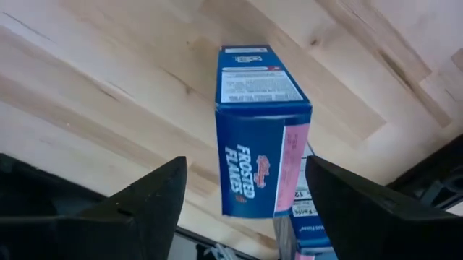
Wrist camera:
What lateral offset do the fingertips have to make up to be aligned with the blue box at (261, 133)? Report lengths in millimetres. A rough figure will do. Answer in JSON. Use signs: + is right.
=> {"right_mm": 3}
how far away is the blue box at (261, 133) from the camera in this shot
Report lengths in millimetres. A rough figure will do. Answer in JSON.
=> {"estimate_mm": 105}
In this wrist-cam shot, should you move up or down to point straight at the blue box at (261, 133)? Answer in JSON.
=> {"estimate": "up"}
